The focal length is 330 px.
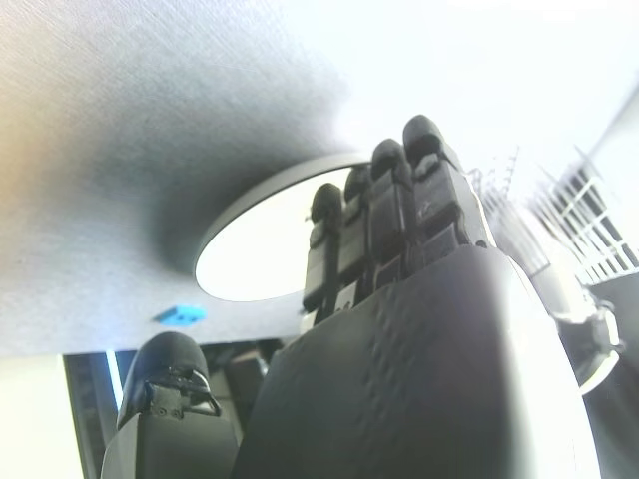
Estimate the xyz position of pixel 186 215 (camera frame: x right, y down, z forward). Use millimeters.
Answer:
(-97, -25, 205)

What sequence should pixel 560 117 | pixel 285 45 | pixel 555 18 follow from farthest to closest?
1. pixel 560 117
2. pixel 555 18
3. pixel 285 45

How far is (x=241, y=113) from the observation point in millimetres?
157

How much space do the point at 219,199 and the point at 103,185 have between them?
0.202 feet

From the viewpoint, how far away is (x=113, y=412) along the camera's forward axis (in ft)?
1.644

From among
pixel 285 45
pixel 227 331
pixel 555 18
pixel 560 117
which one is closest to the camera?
pixel 285 45

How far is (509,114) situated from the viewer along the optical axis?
27.9 cm

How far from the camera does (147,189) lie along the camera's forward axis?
0.172 m

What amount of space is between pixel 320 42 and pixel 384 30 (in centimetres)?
3.3

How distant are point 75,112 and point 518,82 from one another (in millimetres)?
273

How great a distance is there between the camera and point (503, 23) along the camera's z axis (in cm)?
18.6

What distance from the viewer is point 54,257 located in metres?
0.185

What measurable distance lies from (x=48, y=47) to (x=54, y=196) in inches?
2.90

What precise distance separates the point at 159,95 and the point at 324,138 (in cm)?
9.3

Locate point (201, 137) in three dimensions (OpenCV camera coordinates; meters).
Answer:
(-0.068, -0.057, 0.159)

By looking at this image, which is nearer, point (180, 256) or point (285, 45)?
point (285, 45)

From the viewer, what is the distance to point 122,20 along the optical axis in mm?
105

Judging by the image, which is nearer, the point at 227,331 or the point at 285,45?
the point at 285,45

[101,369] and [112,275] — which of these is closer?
[112,275]

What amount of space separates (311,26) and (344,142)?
8.0 centimetres

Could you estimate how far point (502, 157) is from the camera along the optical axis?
34.8cm

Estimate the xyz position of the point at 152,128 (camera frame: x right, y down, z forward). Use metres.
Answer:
(-0.083, -0.056, 0.144)

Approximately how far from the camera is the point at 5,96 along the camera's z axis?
0.107 m
